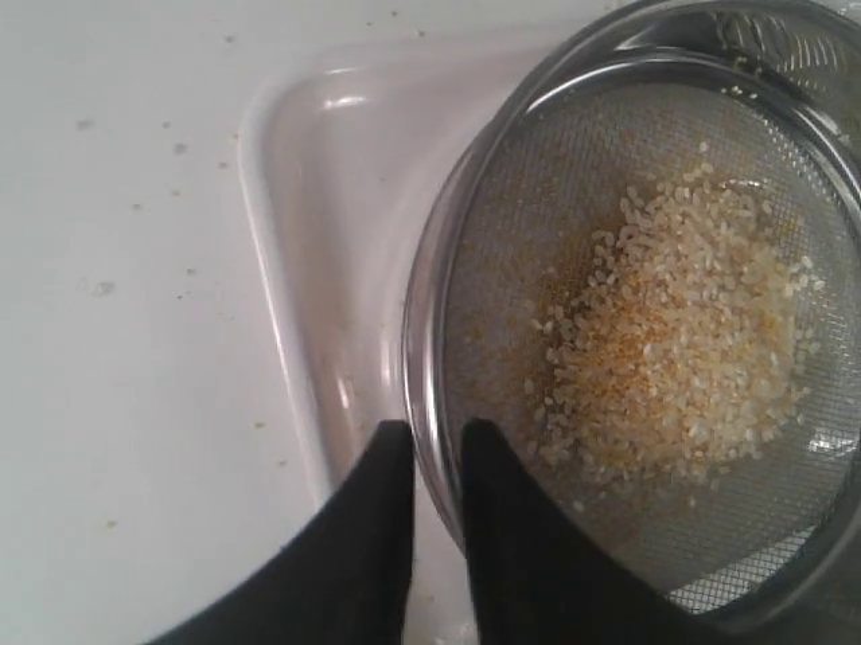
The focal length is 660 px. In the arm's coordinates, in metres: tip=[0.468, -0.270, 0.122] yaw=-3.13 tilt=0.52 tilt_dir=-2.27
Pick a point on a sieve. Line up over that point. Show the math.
Sieve: pixel (758, 79)
Going straight down, the gripper lands at: (330, 403)
Offset right in the image ≈ 0.139 m
Offset up in the image ≈ 0.107 m
Image right, in the arm's axes = (cos(yaw), sin(yaw)) = (cos(-3.13), sin(-3.13)) = (-1.000, -0.012)
Image up, in the arm's axes = (-sin(yaw), cos(yaw)) = (0.012, -1.000)
Move = offset right · image right + offset up · image up = 0.139 · (-1.000, -0.012) + 0.107 · (0.012, -1.000) = (-0.138, -0.109) m
Target = tip + move = (0.468, -0.270) + (-0.138, -0.109) = (0.330, -0.379) m
Distance to move = √((-0.138)² + (-0.109)²) = 0.176 m
Lined up before moving (within 0.02 m)? 0.176 ≥ 0.02, so no
